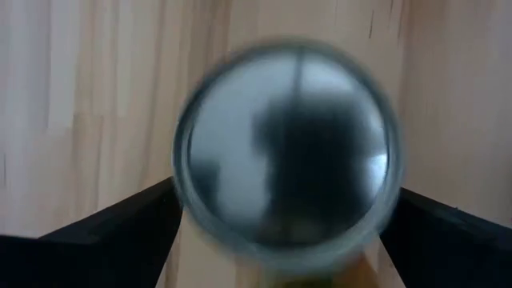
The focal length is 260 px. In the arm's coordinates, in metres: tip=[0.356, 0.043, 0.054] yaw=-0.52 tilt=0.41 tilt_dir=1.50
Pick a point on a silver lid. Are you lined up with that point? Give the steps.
Silver lid: pixel (286, 156)
Spot straight below the gripper: (281, 192)
Gap right in the picture ≈ 0.006 m
Gap up in the picture ≈ 0.016 m
Picture right, in the arm's axes = (cos(yaw), sin(yaw)) = (cos(-0.52), sin(-0.52)) = (0.868, -0.497)
Picture up, in the arm's axes = (-sin(yaw), cos(yaw)) = (0.497, 0.868)
Move = gap right * picture right + gap up * picture up = 0.006 * (0.868, -0.497) + 0.016 * (0.497, 0.868) = (0.013, 0.011) m
Goal = tip + move = (0.356, 0.043) + (0.013, 0.011) = (0.369, 0.054) m
Length of the move = sqrt(0.013^2 + 0.011^2) = 0.017 m
Lined up (within 0.02 m)? 0.017 < 0.02, so yes
